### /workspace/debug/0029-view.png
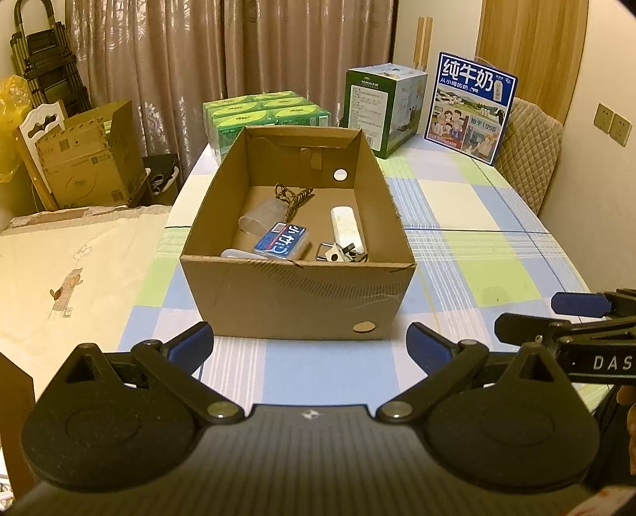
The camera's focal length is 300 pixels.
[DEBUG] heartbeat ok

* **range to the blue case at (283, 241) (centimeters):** 40.1
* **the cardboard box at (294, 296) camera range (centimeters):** 27.5
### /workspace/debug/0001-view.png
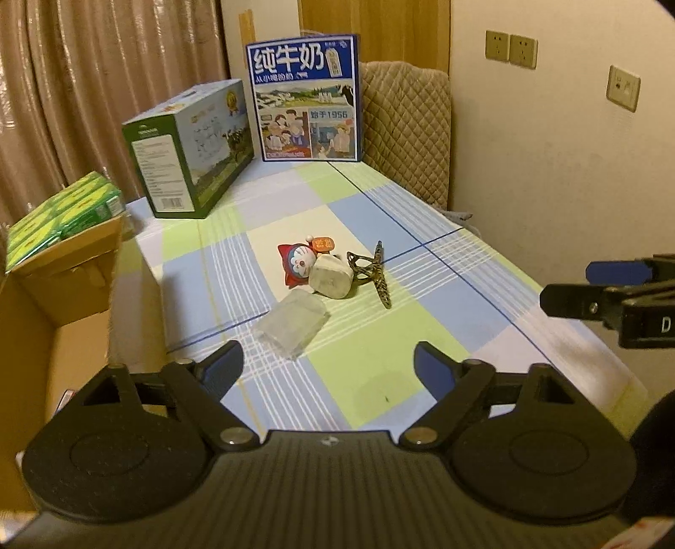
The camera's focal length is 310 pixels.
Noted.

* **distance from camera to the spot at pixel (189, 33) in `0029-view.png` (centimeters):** 114.0
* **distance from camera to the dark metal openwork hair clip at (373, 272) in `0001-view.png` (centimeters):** 40.0
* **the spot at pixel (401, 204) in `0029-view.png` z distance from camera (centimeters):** 54.7
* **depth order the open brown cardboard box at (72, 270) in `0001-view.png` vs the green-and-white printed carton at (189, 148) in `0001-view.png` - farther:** green-and-white printed carton
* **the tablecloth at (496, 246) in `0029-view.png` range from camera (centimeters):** 47.3
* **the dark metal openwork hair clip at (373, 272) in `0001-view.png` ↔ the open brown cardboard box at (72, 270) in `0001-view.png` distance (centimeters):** 40.6
